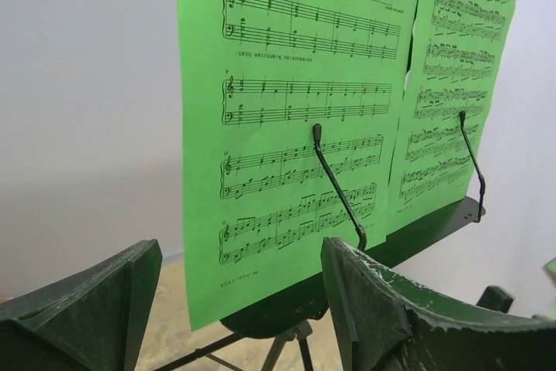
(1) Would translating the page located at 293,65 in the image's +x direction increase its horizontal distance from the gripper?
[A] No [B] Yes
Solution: B
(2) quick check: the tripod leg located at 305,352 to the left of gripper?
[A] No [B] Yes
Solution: A
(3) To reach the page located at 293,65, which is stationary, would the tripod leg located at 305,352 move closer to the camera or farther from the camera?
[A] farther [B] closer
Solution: B
